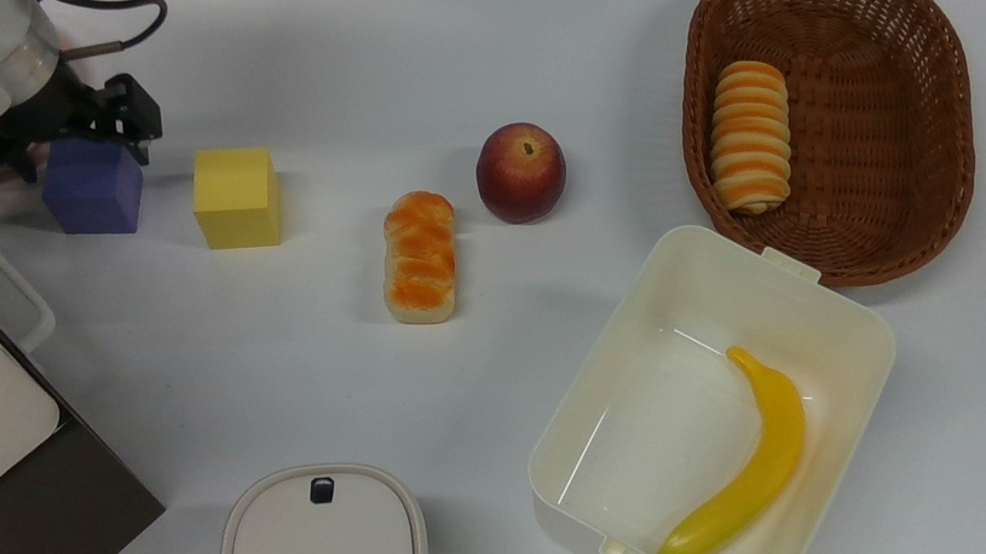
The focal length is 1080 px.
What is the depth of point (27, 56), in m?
0.702
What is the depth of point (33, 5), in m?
0.700
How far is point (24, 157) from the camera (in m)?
0.885
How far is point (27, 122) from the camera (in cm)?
76.3
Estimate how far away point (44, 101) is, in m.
0.752
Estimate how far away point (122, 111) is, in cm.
81.7
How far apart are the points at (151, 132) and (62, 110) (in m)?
0.087
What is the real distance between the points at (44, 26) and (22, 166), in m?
0.195
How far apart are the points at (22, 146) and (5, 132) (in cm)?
5.7
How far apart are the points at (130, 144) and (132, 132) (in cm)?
1.2
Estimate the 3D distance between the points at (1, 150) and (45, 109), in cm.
11.1
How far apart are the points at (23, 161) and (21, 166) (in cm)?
0.8
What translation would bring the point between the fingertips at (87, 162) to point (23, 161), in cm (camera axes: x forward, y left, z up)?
-2.4, 4.3, -0.2
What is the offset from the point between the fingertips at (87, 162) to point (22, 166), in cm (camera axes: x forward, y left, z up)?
-3.0, 4.1, -0.7
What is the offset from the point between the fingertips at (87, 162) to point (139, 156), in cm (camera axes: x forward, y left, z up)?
-1.6, -4.9, 0.3
